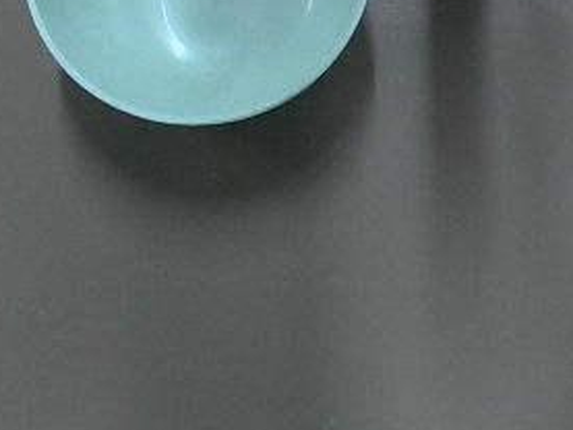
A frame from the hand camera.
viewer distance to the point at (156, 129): 427 mm
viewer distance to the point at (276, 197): 418 mm
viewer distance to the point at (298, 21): 407 mm
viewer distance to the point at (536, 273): 400 mm
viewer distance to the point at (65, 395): 422 mm
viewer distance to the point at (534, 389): 396 mm
